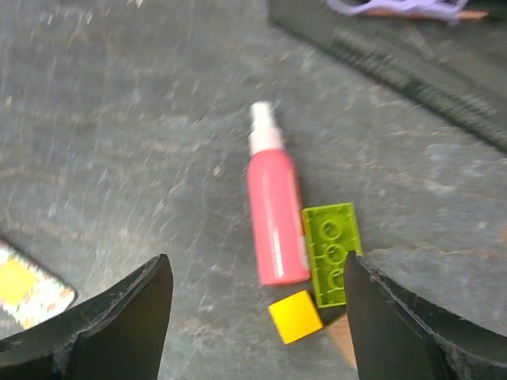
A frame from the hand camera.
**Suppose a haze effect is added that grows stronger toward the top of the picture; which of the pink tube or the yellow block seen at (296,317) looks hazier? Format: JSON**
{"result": "the pink tube"}

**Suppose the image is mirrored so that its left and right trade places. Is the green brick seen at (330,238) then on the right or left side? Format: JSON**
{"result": "left"}

